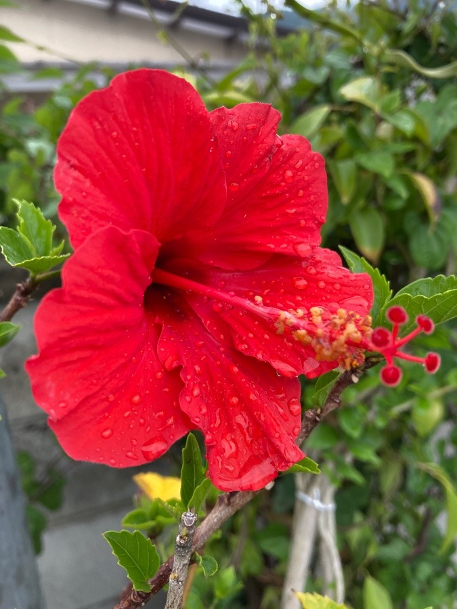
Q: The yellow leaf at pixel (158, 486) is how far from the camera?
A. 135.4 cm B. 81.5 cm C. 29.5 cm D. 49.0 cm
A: C
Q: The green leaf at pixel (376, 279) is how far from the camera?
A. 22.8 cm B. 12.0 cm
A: A
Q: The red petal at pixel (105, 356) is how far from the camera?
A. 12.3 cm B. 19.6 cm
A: B
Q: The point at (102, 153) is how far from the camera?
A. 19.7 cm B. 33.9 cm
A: A
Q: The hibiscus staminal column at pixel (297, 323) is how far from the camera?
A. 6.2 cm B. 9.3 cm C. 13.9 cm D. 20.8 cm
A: D
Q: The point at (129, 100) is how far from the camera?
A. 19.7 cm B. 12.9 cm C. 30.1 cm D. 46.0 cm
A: A
